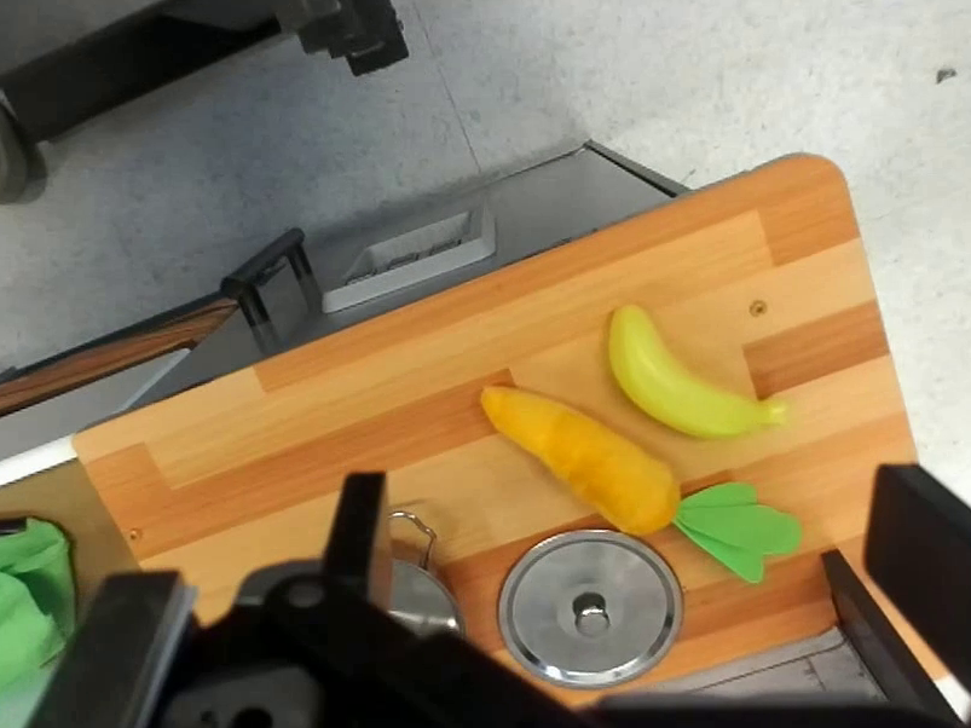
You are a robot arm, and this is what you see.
How far back from the lens is the lid? Give it in inches. Just the number.
Answer: 18.1
How long does the carrot measure from end to end? Give it in inches. Just the number.
Answer: 4.2
Measure how far the banana at (676, 392) and the lid at (591, 610) are from each other. Give it in inches. Just the number.
Answer: 4.9
Quick check: the carrot wider than 0.89in? Reply YES or NO.
Answer: YES.
